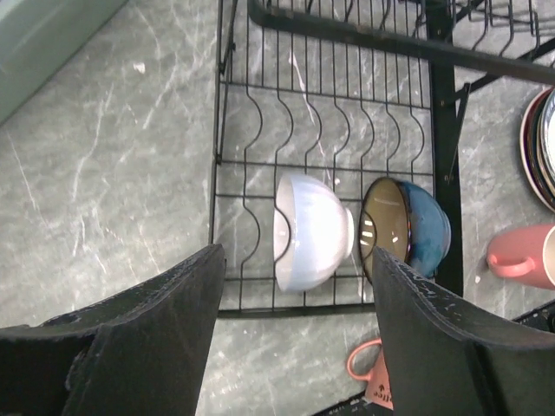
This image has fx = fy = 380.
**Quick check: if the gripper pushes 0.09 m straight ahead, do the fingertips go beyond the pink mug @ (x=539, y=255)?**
No

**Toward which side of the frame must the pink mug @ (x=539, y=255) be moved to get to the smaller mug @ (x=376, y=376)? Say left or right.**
Left

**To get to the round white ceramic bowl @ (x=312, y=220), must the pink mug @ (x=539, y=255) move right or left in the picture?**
Left

